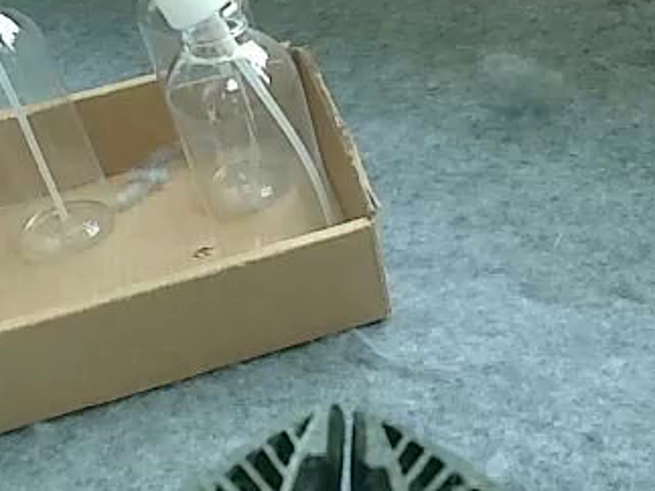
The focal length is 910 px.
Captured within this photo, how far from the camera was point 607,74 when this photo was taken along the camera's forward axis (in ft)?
1.357

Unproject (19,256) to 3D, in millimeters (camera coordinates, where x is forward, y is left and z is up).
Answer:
(387, 125, -5)

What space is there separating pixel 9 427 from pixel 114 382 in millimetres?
36

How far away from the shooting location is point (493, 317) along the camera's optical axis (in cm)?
30.0

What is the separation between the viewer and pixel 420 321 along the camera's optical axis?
0.307 m

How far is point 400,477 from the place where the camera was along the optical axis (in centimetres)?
11.1

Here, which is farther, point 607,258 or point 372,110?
point 372,110

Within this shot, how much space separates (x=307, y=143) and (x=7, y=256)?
0.492 ft

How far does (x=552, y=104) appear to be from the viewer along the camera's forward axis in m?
0.403

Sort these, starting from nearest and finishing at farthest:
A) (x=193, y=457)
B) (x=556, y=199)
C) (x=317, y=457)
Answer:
(x=317, y=457) → (x=193, y=457) → (x=556, y=199)

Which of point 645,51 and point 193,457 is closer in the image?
point 193,457

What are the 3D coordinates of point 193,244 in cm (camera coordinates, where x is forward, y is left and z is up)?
(36.9, 5.3, 0.0)

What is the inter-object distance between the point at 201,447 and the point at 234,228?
4.27 inches

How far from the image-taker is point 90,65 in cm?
53.8

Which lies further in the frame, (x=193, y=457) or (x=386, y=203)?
(x=386, y=203)

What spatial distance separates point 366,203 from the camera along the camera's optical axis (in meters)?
0.298

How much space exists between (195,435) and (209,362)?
26 millimetres

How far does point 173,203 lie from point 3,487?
0.477 ft

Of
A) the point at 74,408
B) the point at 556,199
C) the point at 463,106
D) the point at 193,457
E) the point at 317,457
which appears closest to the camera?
the point at 317,457

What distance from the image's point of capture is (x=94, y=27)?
58.5 centimetres

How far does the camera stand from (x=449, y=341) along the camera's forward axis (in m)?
0.296

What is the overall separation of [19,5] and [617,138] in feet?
1.461

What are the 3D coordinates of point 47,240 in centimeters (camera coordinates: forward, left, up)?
(38.7, 11.4, 0.2)
